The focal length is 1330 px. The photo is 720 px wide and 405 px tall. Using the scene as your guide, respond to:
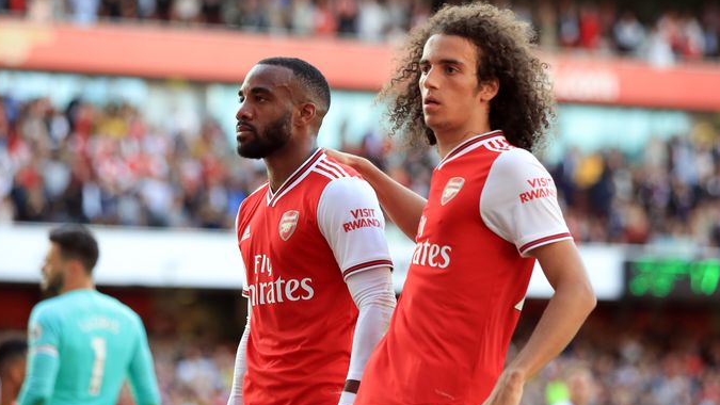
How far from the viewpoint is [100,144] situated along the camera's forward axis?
23.7 m

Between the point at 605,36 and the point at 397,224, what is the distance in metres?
27.8

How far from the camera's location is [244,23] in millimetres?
28863

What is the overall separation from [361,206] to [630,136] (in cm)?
2681

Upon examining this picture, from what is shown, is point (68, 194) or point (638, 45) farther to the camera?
point (638, 45)

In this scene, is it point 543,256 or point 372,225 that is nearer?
point 543,256

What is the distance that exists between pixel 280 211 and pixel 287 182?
130 mm

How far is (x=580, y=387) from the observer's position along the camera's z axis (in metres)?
12.4

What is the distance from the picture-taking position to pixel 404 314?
4.36 metres

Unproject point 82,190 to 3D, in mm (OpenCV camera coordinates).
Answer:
(-4695, -208, 22522)

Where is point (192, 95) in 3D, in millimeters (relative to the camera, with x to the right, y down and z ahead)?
(-3498, -2239, 27762)

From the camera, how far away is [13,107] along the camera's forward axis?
24.7 m

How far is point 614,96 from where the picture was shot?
31.0 m

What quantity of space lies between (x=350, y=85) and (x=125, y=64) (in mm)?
4853

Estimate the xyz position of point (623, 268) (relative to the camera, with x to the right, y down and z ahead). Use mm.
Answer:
(5314, 1323, 26674)

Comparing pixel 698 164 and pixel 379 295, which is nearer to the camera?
pixel 379 295

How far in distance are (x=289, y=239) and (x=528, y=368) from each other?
5.23ft

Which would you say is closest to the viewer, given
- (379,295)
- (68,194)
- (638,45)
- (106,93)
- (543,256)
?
(543,256)

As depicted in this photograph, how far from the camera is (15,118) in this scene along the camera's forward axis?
2427 cm

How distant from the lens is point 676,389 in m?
24.9

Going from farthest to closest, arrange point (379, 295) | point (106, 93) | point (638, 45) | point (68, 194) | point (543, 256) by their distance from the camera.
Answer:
point (638, 45) → point (106, 93) → point (68, 194) → point (379, 295) → point (543, 256)

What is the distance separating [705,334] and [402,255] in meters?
8.75

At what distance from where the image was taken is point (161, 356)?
22.7 metres
